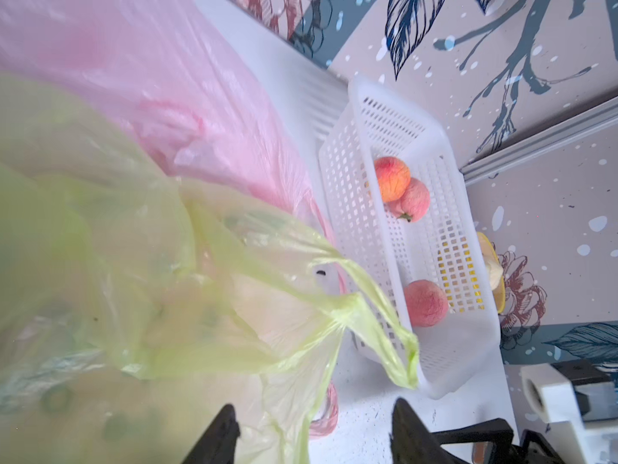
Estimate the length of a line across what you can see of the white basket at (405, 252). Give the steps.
Physical size ~ 34.8 cm
Opposite edges: (366, 78), (446, 393)
Size in pixels = sqrt((446 - 366)**2 + (393 - 78)**2) = 325 px
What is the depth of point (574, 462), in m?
0.21
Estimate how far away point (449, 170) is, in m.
0.49
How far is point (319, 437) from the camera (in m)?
0.30
